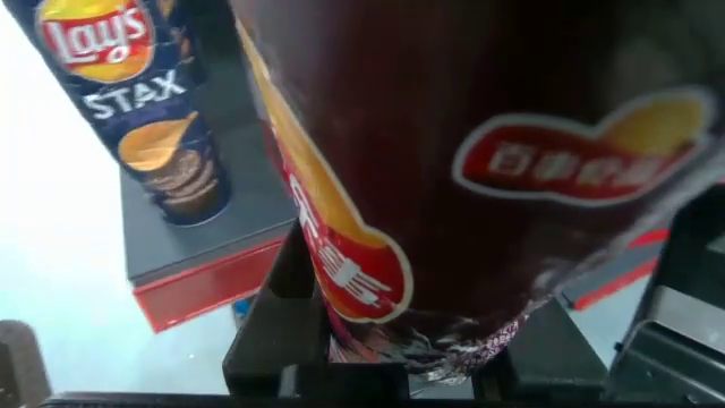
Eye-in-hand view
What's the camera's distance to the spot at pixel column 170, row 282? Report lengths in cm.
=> approx. 27.1 centimetres
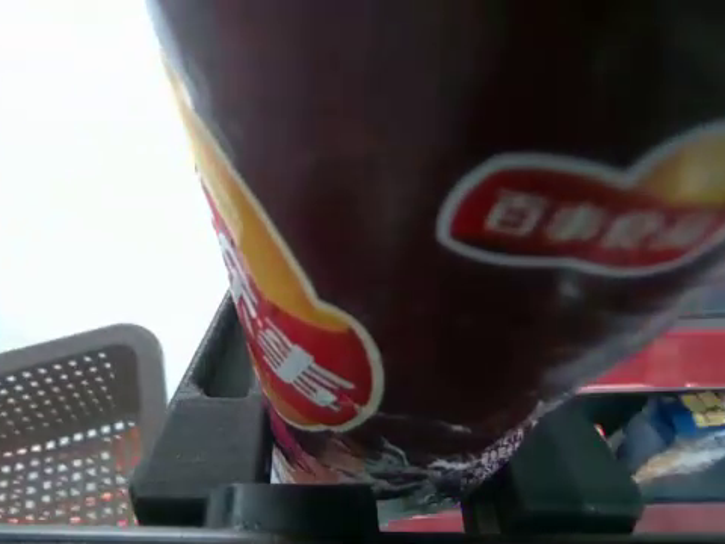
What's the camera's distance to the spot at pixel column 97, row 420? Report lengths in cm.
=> approx. 36.8 centimetres
